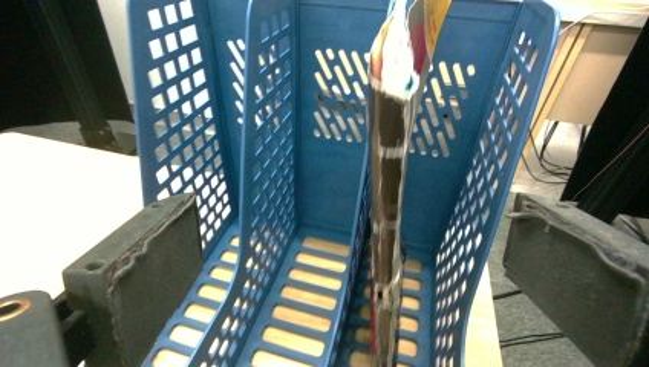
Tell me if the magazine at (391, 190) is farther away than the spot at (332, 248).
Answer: no
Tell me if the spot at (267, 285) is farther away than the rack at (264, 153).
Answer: yes
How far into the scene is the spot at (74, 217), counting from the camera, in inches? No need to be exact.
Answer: 17 in
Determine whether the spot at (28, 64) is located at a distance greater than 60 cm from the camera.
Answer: yes
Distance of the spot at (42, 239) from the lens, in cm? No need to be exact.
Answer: 39 cm
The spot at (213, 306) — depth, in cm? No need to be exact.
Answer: 33 cm
